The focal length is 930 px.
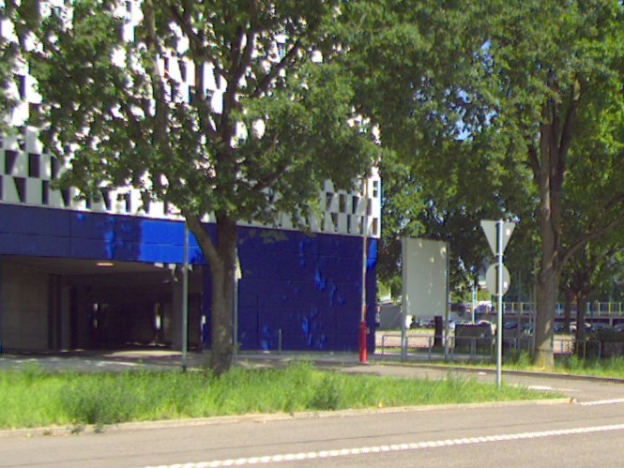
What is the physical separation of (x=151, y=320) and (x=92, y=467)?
43841 millimetres

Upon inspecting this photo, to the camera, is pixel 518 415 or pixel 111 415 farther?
pixel 518 415

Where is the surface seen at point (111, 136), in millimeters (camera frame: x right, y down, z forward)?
(-4145, -1922, 20382)

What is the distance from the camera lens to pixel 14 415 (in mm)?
11249

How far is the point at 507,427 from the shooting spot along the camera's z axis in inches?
499

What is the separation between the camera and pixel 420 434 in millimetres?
11612

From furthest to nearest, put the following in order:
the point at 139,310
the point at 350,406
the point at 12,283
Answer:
the point at 139,310
the point at 12,283
the point at 350,406

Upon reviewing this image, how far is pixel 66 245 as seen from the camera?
30752mm

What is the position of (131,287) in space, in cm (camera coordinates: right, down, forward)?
(-789, 235, 4226)

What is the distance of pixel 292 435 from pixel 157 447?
1754mm

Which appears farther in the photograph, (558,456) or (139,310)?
(139,310)

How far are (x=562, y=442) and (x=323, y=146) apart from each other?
689 cm

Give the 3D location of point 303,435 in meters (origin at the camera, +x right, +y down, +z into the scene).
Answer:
(-0.10, 2.35, 11.16)

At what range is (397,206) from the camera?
51.0 metres

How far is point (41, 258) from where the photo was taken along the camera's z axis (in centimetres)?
3485

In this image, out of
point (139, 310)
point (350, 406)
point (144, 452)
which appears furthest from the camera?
point (139, 310)

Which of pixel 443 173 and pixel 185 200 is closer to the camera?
pixel 185 200

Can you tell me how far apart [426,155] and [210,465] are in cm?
2171

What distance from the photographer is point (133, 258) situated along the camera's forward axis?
32262 millimetres

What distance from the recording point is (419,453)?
33.3 ft

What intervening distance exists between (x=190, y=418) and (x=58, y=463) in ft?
10.4

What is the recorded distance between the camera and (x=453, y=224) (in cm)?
4930

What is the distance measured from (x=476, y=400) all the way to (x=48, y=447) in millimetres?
7616
